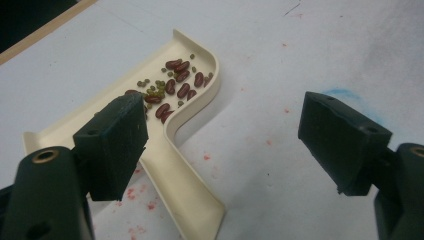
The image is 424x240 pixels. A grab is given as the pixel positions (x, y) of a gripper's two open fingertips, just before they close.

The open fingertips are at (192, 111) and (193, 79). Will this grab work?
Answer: No

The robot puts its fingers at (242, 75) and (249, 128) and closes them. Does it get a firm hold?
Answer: No

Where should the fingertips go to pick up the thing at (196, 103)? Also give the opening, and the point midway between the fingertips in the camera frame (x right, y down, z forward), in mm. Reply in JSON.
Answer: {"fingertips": [[189, 75], [242, 64]], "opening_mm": 49, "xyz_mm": [3, -45, 196]}

